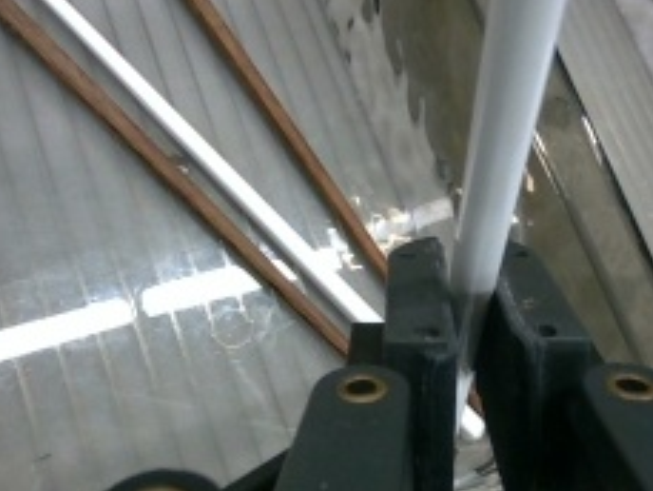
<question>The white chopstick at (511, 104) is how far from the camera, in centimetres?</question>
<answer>Around 7.1 centimetres.</answer>
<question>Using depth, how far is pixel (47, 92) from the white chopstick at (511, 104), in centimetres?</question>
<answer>I'd say 17.2 centimetres.</answer>
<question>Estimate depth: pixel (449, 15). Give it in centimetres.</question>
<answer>Somewhere near 18.2 centimetres.</answer>
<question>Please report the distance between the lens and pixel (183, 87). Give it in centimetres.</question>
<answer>21.7 centimetres, roughly.</answer>
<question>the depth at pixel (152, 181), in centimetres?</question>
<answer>Close to 20.3 centimetres.</answer>
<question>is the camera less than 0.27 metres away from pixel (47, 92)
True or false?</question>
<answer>True.</answer>
